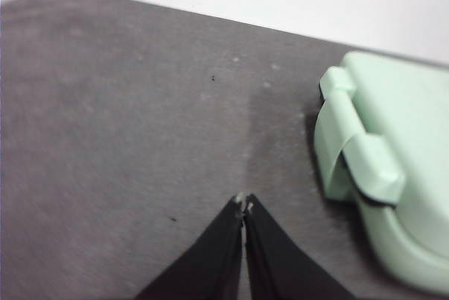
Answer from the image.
left or right of the jaws: the small mint-green steamer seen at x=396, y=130
Answer: Right.
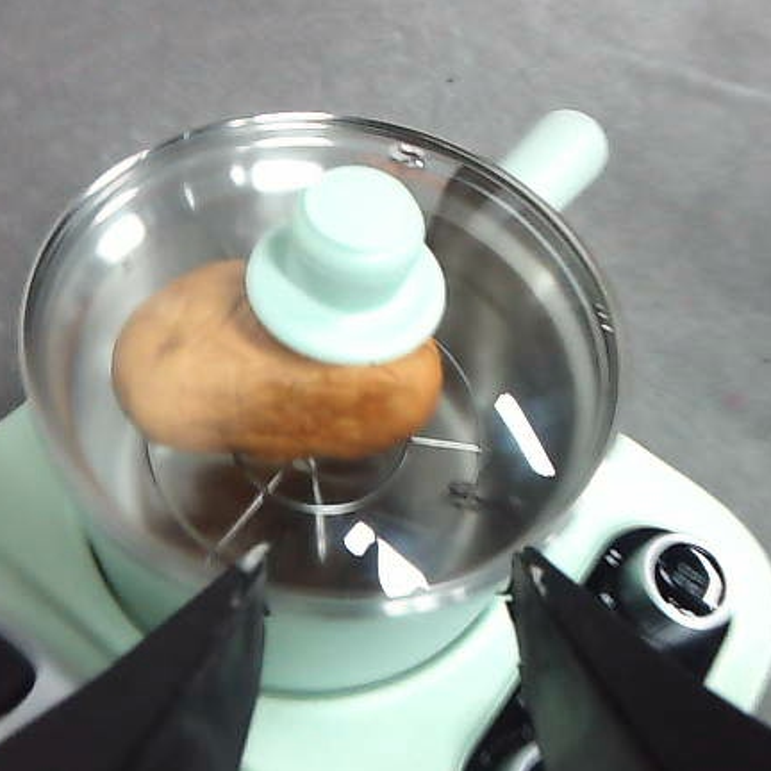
left or right of the jaws: the lid seen at x=138, y=240
Answer: Left.
